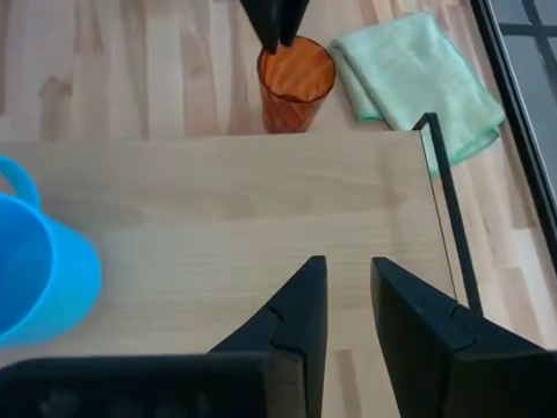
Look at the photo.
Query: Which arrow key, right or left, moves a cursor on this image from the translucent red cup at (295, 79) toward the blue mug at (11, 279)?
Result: Left.
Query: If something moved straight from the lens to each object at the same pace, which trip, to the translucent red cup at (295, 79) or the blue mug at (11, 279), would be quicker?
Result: The blue mug.
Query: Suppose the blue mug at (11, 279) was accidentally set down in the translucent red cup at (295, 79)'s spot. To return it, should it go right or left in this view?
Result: Left.
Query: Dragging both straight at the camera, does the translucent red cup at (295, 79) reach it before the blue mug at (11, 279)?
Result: No.
